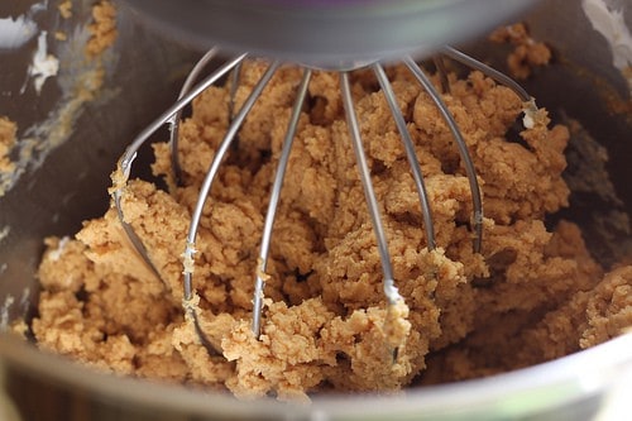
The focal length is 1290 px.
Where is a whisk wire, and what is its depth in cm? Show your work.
Position in the image: (274, 202)
Edges: (254, 334), (307, 68)
Size in pixels = √((307 - 254)² + (334 - 68)²) = 271 px
Actual size ≈ 8.5 cm
Distance = focal length · actual size / size in pixels = 1290 · 8.5 / 271 = 40.5 cm
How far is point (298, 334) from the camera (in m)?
0.415
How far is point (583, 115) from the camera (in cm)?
46.7
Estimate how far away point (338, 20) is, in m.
0.294
